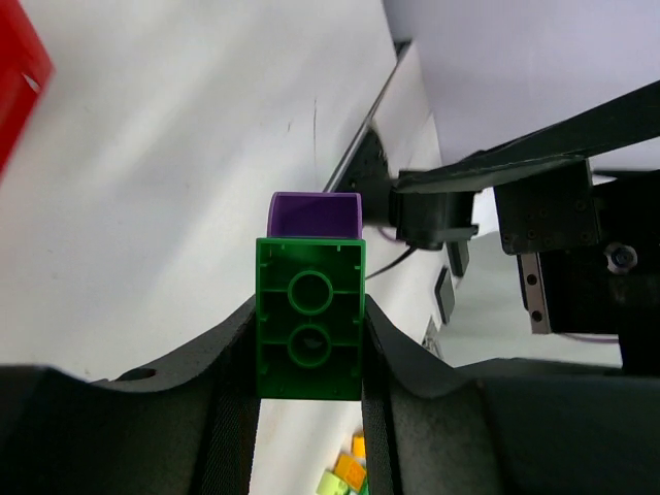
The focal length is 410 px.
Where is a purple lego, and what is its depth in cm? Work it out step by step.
Location: (299, 213)
Opposite edges: (269, 214), (361, 216)
Size in pixels = sqrt((361 - 269)^2 + (216 - 214)^2) = 92 px
Physical size: about 2.9 cm
Depth = focal length * physical size / size in pixels = 410 * 2.9 / 92 = 12.9 cm
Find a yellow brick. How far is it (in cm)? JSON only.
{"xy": [349, 469], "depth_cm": 60.1}
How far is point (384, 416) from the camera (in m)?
0.073
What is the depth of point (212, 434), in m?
0.073
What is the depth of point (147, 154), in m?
0.279
